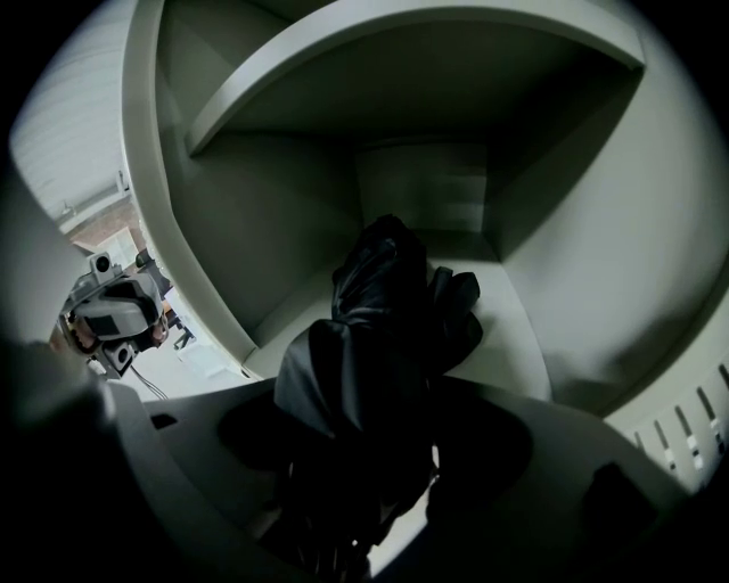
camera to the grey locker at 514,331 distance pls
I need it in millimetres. 127
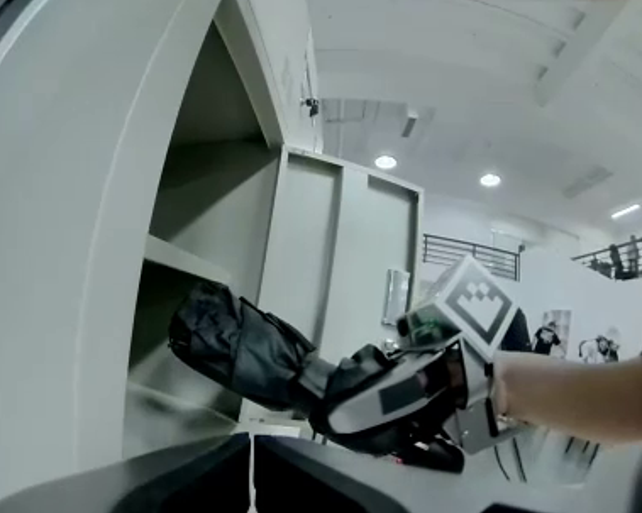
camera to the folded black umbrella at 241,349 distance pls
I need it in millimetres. 178
